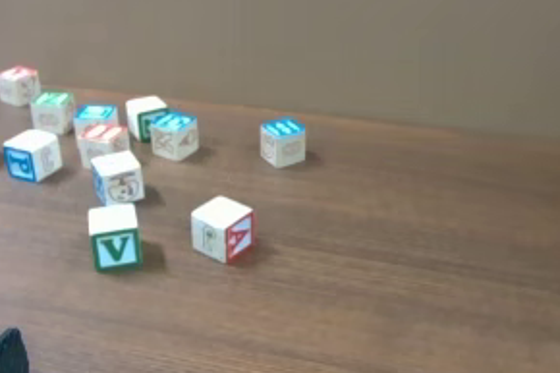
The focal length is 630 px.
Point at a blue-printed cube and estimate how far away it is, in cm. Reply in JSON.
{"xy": [282, 132], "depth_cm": 52.4}
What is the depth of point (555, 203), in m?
0.489
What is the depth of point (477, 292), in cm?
39.2
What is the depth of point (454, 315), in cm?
37.1
